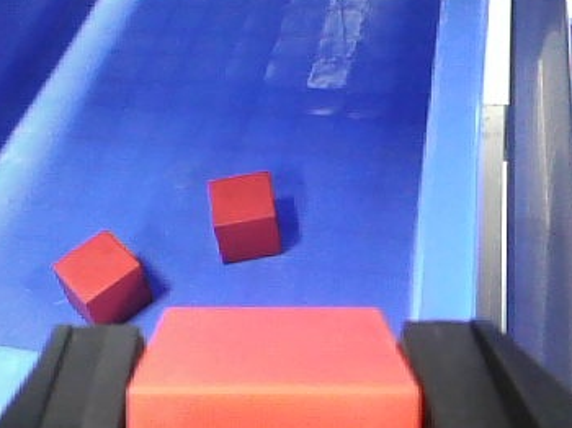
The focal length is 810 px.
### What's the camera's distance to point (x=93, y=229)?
19.4 in.

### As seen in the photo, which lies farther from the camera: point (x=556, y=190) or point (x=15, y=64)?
Point (x=15, y=64).

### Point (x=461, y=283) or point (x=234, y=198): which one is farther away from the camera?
Point (x=234, y=198).

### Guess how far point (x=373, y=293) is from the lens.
17.5 in.

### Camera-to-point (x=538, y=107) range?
20.3 in.

